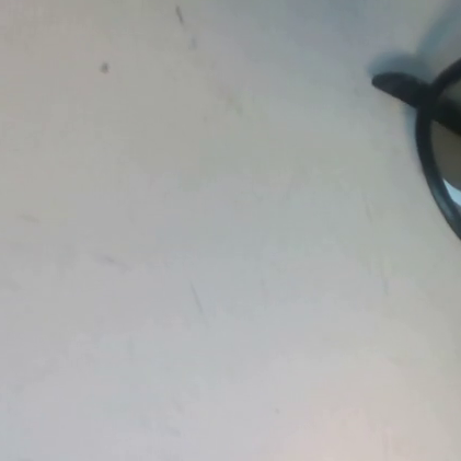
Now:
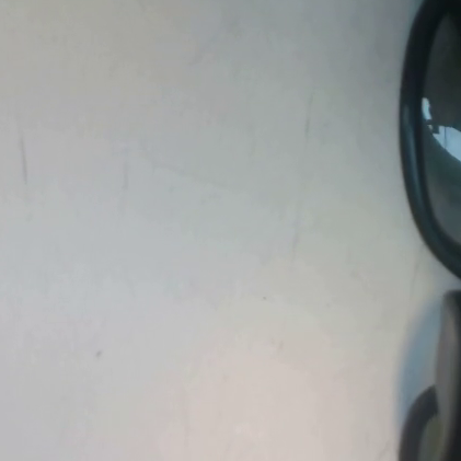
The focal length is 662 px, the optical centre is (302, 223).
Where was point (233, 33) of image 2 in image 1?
[297, 189]
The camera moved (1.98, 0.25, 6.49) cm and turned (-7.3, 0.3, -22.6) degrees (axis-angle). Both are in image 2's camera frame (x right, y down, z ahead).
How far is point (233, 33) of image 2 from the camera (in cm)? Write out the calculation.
Match in image 1: (297, 189)
Lens distortion: small
With the camera's turn undone = (297, 189) rotated by (7.3, -0.3, 22.6) degrees = (324, 106)
Parallax in x = 324 − 233 = 91 px
Pixels from centre = 324 − 302 = 22 px
Depth = (focal length × move right − pixels from centre × move ahead) ÷ parallax = (662 × 1.98 − 22 × 6.49) ÷ 91 = (1310.76 − 142.78) ÷ 91 = 1167.98 ÷ 91 = 12.8 cm
